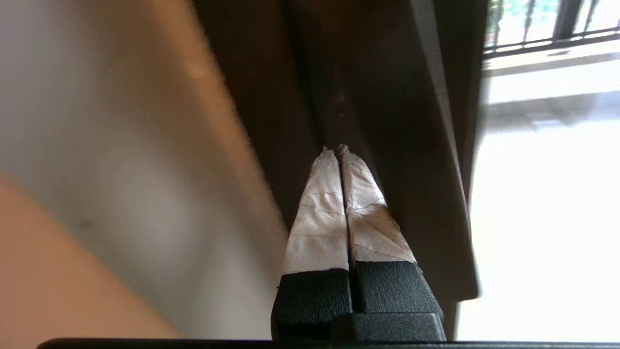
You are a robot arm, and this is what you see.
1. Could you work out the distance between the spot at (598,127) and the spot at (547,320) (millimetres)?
It comes to 969 millimetres.
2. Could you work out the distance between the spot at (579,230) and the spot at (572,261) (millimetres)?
It comes to 141 millimetres.
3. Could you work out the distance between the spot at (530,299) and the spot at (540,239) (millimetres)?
It comes to 233 millimetres.
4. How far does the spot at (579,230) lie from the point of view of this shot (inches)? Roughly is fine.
About 43 inches from the camera.
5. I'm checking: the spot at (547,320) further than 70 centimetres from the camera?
Yes.
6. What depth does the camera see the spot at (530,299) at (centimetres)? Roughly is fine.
It's about 99 centimetres away.
